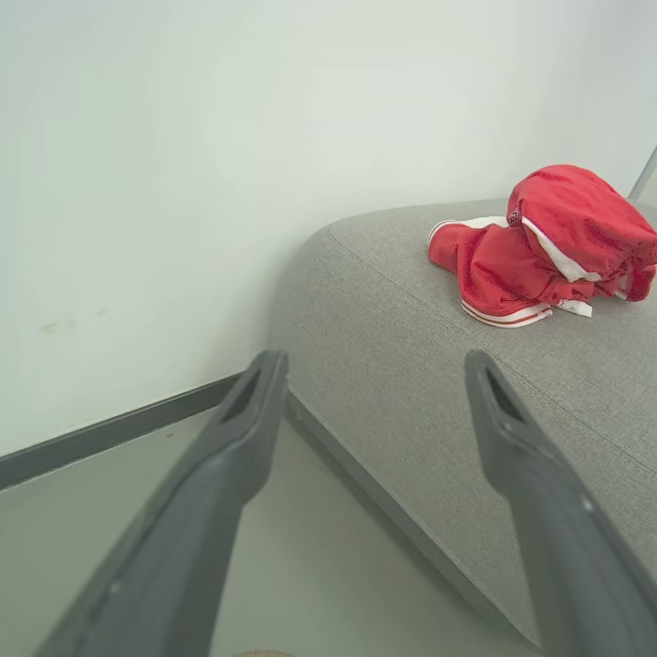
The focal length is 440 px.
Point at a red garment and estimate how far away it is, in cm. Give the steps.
Position in the image: (571, 252)
Endpoints: (462, 304), (636, 209)
Size in pixels = √((636 - 462)² + (304 - 209)²) = 198 px
True size ≈ 17.8 cm
Distance from the camera = focal length · true size / size in pixels = 440 · 17.8 / 198 = 39.6 cm
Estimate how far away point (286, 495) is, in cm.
60.4
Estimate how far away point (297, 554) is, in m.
0.545
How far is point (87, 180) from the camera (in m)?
0.389
